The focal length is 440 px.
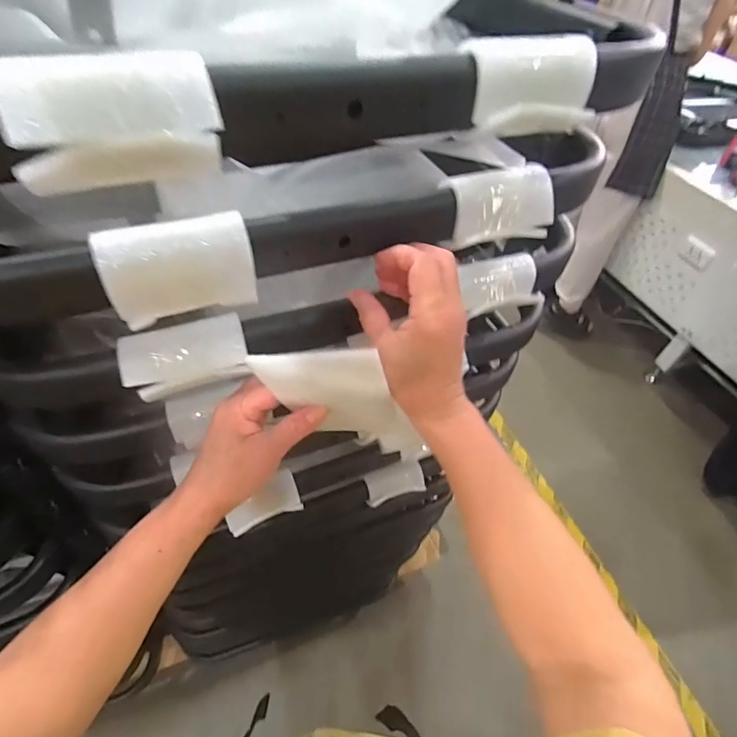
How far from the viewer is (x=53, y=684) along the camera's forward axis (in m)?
0.252

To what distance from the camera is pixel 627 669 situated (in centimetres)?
25.0

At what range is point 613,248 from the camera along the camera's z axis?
75.27 inches

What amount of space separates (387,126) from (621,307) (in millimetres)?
2114

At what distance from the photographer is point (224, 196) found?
1.487 feet

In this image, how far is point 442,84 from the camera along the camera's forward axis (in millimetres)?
238

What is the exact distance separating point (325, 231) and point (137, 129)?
0.118 metres

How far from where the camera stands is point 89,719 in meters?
0.276

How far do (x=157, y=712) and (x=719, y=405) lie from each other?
2.011m

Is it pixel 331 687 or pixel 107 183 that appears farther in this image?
pixel 331 687

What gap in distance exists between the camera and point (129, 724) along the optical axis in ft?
2.990

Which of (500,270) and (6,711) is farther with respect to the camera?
(500,270)

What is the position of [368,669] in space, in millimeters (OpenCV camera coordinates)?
(-1, 808, 1184)

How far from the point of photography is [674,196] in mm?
1653

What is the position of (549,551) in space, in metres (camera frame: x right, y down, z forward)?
(0.118, 0.119, 0.287)

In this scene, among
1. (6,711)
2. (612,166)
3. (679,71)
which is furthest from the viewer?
(612,166)

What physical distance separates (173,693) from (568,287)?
2.069 m

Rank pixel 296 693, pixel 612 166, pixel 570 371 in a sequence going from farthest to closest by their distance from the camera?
1. pixel 570 371
2. pixel 612 166
3. pixel 296 693

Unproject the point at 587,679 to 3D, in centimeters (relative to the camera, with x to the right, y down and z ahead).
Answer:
(12.8, 18.1, 25.8)

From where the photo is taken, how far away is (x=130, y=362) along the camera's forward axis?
0.962 feet

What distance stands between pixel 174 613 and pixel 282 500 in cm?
45.0

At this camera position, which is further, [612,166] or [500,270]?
[612,166]

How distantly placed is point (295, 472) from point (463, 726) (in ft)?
3.033
